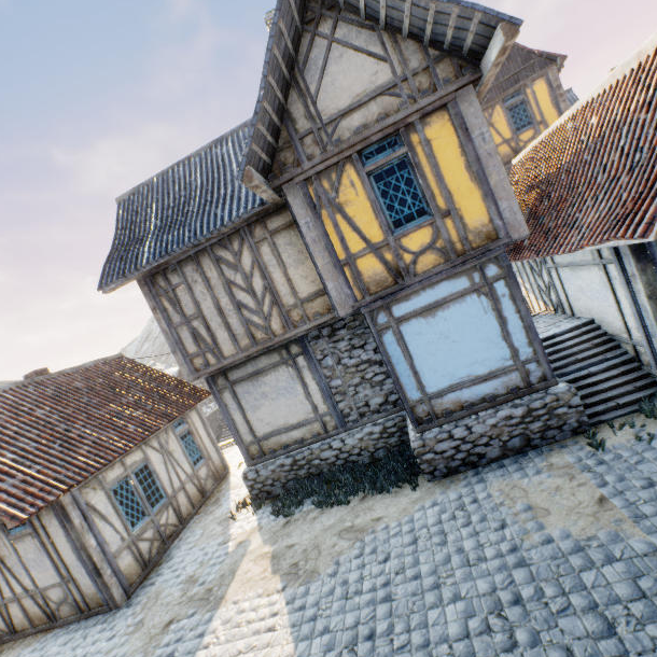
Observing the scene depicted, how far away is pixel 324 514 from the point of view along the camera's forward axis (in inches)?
310

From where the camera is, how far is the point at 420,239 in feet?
22.9

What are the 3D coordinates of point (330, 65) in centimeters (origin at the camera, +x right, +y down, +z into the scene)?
(3, -509, 676)

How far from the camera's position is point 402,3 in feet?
19.0

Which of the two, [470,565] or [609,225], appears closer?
[470,565]

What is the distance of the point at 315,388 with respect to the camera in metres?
9.32

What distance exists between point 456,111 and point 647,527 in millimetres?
7233

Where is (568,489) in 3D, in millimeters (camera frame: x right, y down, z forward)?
(3928, 2643, 5569)

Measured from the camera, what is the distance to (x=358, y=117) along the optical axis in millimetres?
6814

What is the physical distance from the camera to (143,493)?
954 cm

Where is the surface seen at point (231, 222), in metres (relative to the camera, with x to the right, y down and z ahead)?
(-2.21, -2.40, 7.88)

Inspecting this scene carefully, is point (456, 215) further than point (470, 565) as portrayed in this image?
Yes

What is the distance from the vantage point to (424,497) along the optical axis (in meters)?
6.93

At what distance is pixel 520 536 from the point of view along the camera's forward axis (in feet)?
16.8

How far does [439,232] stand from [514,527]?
5.33m

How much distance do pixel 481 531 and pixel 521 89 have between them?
1928 cm

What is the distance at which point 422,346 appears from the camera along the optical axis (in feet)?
23.6

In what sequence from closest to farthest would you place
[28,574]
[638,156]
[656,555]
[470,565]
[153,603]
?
[656,555]
[470,565]
[638,156]
[153,603]
[28,574]

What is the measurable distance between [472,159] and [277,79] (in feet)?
12.8

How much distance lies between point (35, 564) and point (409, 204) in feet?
38.5

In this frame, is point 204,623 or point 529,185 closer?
point 204,623

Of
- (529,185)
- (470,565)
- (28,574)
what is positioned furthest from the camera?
(529,185)

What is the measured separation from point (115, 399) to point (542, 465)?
12.2 meters
